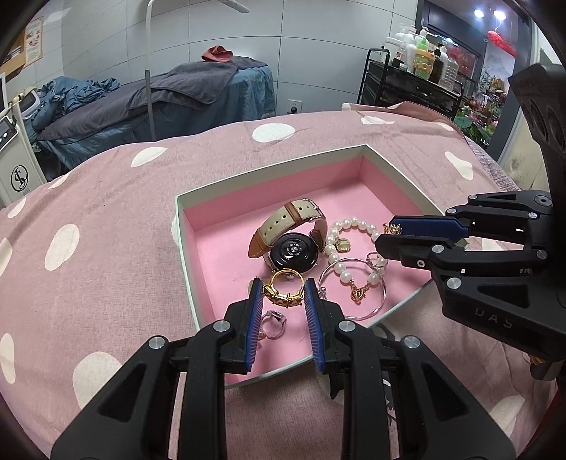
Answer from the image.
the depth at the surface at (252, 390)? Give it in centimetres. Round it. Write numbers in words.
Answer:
Eleven centimetres.
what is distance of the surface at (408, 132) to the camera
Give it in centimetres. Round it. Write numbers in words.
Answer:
Thirty-two centimetres.
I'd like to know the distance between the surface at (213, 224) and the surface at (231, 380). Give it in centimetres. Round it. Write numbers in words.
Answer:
Fourteen centimetres.
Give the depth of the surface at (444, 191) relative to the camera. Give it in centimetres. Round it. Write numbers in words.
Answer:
Twenty-three centimetres.
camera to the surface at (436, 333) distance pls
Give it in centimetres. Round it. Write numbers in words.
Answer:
Thirteen centimetres.
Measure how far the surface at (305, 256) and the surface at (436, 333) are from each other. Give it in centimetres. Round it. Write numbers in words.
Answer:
Thirteen centimetres.
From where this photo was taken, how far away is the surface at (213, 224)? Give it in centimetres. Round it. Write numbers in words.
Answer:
Twenty centimetres.
